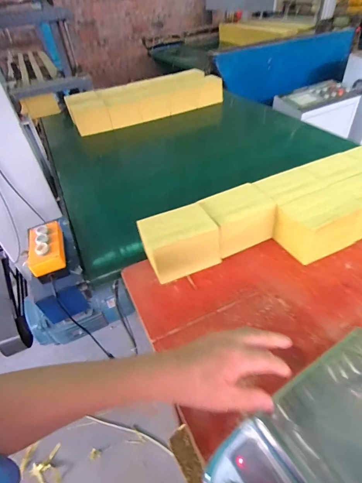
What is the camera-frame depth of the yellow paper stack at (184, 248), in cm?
70.0
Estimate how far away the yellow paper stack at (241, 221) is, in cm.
74.1
